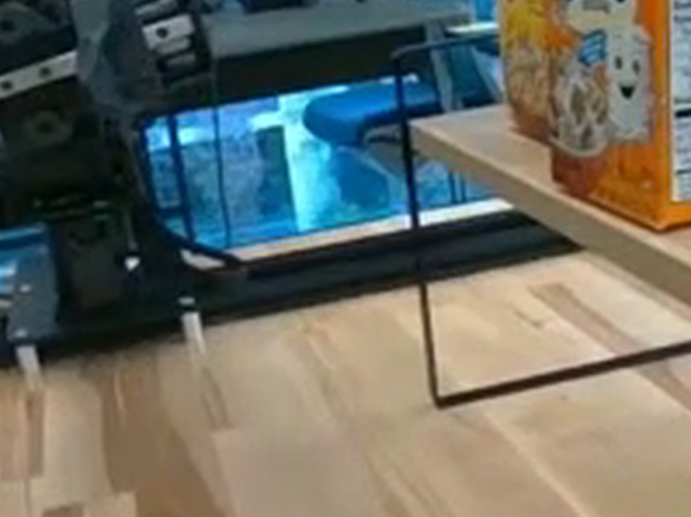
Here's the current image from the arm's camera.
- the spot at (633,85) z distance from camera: 31.9 cm.
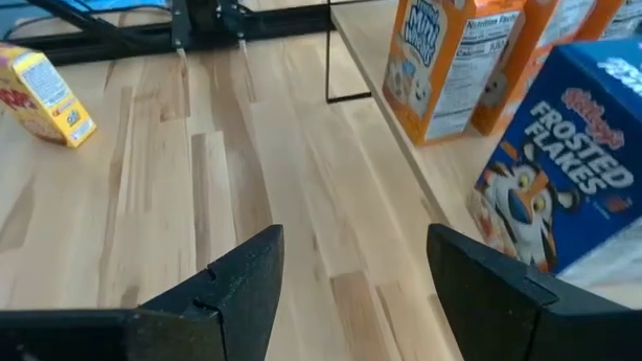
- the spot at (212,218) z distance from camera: 39.8 cm.
